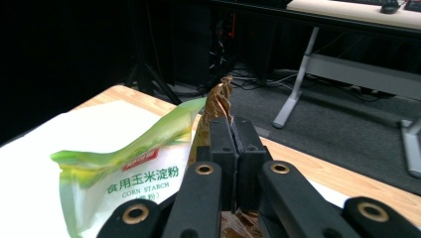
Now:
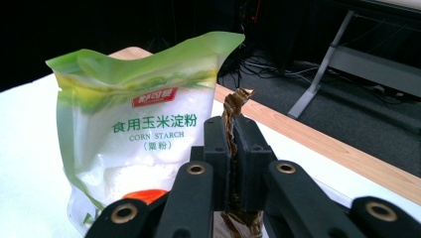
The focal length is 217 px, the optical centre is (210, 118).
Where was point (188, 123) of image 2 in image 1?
[171, 174]
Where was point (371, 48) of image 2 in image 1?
[342, 52]
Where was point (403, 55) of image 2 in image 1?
[371, 56]
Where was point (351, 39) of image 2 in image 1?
[323, 46]
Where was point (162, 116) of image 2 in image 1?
[148, 172]
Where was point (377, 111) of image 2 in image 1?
[357, 110]
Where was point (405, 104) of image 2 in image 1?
[381, 100]
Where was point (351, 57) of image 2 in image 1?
[325, 62]
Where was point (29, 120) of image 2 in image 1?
[25, 176]
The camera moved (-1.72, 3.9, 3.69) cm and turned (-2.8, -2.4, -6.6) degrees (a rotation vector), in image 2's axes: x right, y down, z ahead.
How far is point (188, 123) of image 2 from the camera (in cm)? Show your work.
Match in image 1: (171, 174)
Lens distortion: small
Without the rotation = (171, 174) rotated by (2.8, 2.4, 6.6) degrees = (175, 158)
Disparity in y = 158 - 123 = 35 px
Pixels from centre = 158 - 118 = 40 px
Depth = (focal length × move down - pixels from centre × move ahead) / disparity = (217 × 3.9 - 40 × 3.69) / 35 = (846.3 - 147.6) / 35 = 698.7 / 35 = 20.0 cm
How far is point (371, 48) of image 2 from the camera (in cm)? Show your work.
Match in image 1: (342, 52)
Lens distortion: small
Without the rotation = (342, 52) rotated by (2.8, 2.4, 6.6) degrees = (365, 55)
Disparity in y = 55 - 48 = 7 px, too small to triangulate
Depth by eye ≈ 146.8 cm
